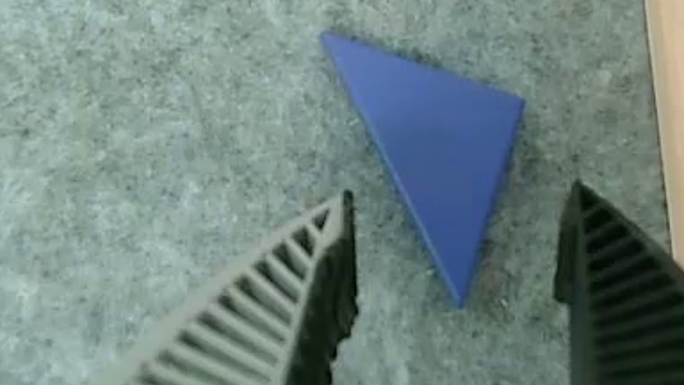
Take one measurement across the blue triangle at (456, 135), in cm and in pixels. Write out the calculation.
Real size ≈ 3.3 cm
Opposite edges: (389, 170), (522, 101)
Size in pixels = sqrt((522 - 389)^2 + (170 - 101)^2) = 150 px
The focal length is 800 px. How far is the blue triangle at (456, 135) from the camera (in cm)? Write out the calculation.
Distance from the camera = focal length * real size / size in pixels = 800 * 3.3 / 150 = 17.6 cm
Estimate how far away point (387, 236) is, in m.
0.179
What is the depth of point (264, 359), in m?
0.093
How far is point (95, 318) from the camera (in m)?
0.166
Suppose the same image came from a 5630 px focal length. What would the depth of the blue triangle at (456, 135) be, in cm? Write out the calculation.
Distance from the camera = focal length * real size / size in pixels = 5630 * 3.3 / 150 = 123.9 cm
